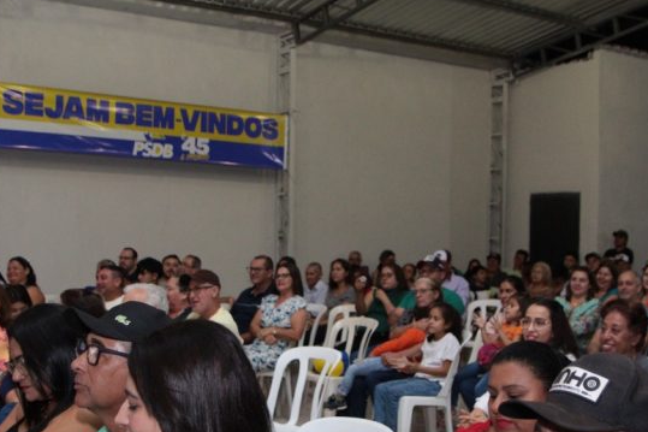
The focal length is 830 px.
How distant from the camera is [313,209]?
33.0 ft

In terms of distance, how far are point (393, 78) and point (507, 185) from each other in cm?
230

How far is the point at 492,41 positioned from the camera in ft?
36.7

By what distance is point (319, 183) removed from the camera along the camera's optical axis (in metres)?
10.1

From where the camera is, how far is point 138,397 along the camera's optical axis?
1.41 metres

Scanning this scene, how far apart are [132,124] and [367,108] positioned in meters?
3.17

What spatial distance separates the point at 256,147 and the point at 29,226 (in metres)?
2.64

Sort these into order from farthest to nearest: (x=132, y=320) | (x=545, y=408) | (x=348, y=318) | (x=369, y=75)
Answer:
1. (x=369, y=75)
2. (x=348, y=318)
3. (x=132, y=320)
4. (x=545, y=408)

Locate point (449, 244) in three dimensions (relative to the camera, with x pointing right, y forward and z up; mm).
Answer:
(1713, 11288, -400)

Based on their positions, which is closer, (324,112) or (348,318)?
(348,318)

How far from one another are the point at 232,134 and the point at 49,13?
225cm

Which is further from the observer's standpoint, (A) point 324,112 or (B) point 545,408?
(A) point 324,112

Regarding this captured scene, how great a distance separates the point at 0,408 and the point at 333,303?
185 inches

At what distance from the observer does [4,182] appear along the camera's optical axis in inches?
323

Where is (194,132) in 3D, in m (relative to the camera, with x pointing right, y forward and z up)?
(-1.42, 9.10, 0.90)

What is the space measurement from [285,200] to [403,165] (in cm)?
188

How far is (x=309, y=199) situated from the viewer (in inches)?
395

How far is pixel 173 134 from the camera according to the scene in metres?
8.97

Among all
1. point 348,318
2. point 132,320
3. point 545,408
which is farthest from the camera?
point 348,318

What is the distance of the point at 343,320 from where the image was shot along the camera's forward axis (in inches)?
250

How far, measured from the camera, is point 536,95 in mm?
11309

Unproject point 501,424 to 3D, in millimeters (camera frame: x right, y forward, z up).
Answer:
(448, 2054, -524)

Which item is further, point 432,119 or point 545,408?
point 432,119
